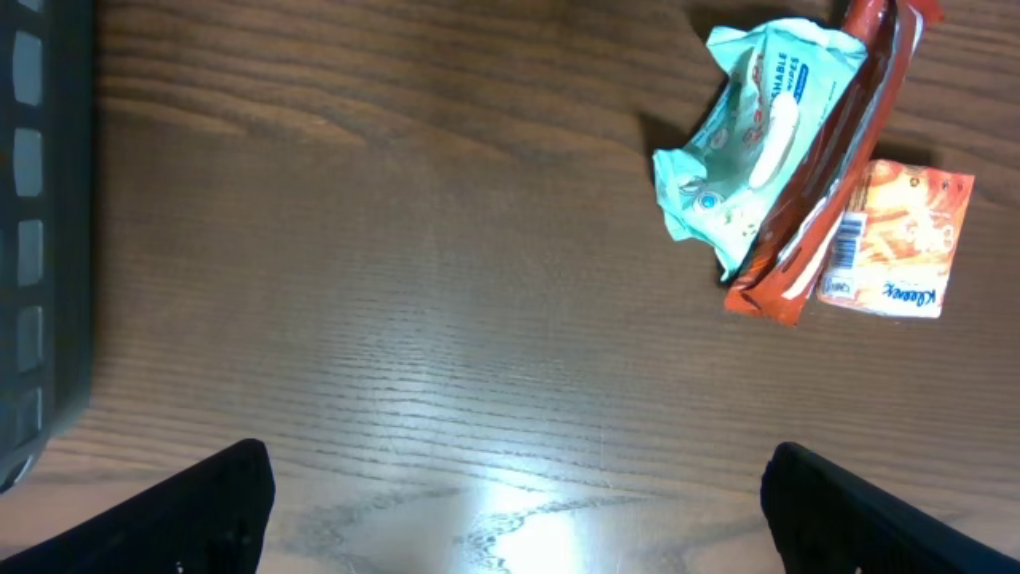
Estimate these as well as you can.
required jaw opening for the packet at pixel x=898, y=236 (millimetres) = 55
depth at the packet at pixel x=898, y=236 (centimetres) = 25
